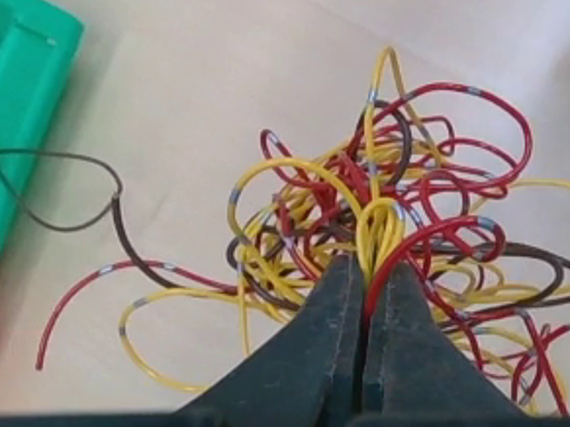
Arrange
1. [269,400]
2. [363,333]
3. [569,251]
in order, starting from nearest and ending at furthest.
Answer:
[269,400], [363,333], [569,251]

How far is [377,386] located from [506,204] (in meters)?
0.251

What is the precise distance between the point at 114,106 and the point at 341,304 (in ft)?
0.939

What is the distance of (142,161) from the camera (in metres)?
0.370

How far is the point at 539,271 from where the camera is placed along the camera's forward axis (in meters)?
0.311

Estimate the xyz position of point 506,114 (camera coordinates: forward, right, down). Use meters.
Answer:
(0.329, 0.098, -0.044)

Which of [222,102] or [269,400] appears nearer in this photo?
[269,400]

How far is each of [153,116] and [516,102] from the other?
169mm

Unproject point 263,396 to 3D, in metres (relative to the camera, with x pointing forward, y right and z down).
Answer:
(0.083, -0.002, 0.019)

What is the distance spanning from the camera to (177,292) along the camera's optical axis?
0.348m

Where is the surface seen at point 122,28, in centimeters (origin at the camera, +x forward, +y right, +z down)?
(38.9, -7.8, -9.1)

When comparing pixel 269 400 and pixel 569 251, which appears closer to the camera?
pixel 269 400

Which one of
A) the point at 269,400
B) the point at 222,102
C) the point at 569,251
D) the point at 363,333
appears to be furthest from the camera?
the point at 222,102

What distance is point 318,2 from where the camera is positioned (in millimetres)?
365

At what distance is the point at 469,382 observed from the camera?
85 mm

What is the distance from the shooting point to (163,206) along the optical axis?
362mm

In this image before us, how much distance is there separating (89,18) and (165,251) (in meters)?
0.128

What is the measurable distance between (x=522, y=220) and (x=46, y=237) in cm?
21.7

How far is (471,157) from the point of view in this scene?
329 mm

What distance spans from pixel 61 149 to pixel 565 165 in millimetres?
234

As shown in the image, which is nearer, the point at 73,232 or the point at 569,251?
the point at 569,251

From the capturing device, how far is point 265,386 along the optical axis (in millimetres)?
87

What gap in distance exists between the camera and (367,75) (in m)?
0.350
